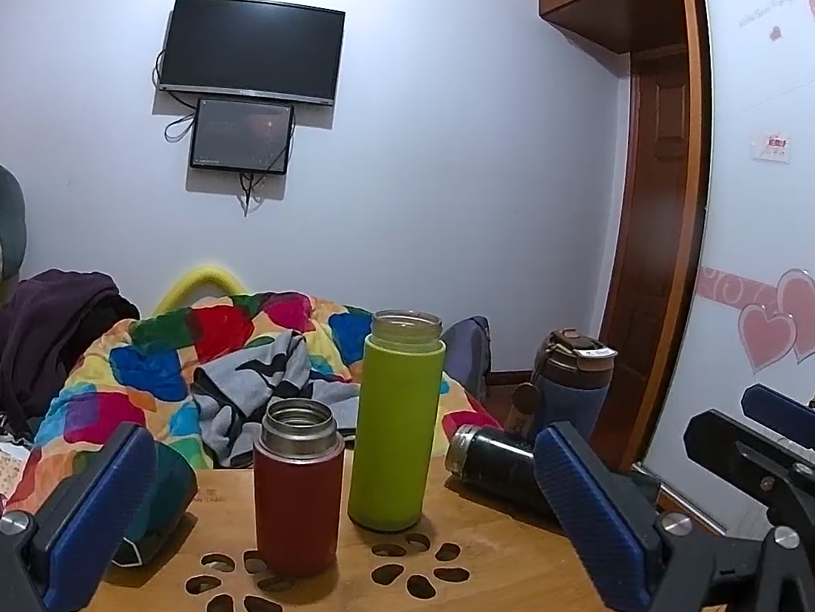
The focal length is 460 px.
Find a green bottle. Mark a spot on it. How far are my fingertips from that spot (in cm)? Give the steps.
Where the fingertips would meet: at (344, 416), depth ≈ 13.1 cm
Green bottle: at (405, 348), depth ≈ 32.7 cm
Ahead = object depth − fingertip depth = 32.7 − 13.1 = 19.6 cm
Right of the fingertips ≈ 4.4 cm
Down from the fingertips ≈ 0.2 cm
Total distance = √(ahead² + right² + down²) = √(19.6² + 4.4² + 0.2²) = 20.1 cm
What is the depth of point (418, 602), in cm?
27.0
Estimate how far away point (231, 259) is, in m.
1.947
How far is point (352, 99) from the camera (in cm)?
190.5
